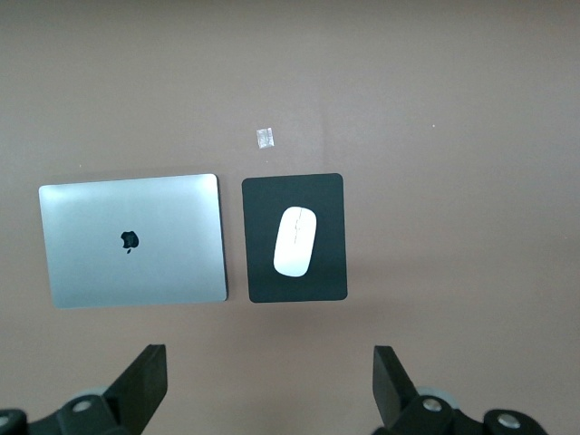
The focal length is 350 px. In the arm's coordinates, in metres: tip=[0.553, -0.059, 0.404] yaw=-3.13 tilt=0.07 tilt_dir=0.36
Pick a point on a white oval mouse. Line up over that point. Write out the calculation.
White oval mouse: pixel (295, 242)
Going straight down, the gripper lands at: (304, 232)
Offset right in the picture ~ -0.013 m
Offset up in the picture ~ -0.016 m
Picture right, in the arm's axes = (cos(yaw), sin(yaw)) = (cos(-3.13), sin(-3.13)) = (-1.000, -0.012)
Picture up, in the arm's axes = (-sin(yaw), cos(yaw)) = (0.012, -1.000)
Move = offset right * picture right + offset up * picture up = -0.013 * (-1.000, -0.012) + (-0.016) * (0.012, -1.000) = (0.013, 0.016) m
New position = tip + move = (0.553, -0.059) + (0.013, 0.016) = (0.566, -0.043) m
Length of the move = sqrt(0.013**2 + 0.016**2) = 0.021 m
Lined up already (within 0.02 m)? 0.021 >= 0.02, so no
